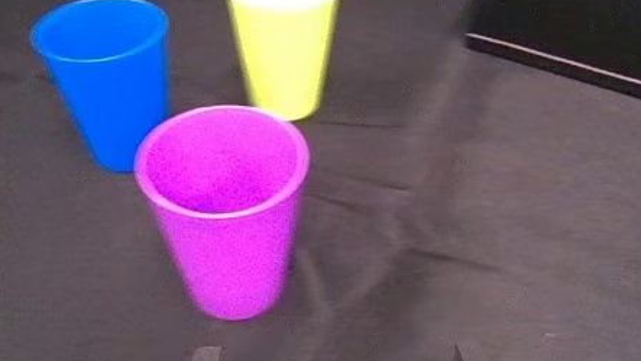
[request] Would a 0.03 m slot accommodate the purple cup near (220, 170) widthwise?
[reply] nope
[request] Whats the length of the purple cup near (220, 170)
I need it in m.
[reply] My estimate is 0.088 m.
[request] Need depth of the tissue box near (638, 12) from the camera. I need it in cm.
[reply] It's 35.7 cm away.
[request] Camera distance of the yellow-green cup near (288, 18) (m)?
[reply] 0.302 m or so.
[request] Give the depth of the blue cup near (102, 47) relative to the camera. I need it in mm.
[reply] It's about 323 mm away.
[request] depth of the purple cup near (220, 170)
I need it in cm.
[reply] Depth: 26.0 cm.
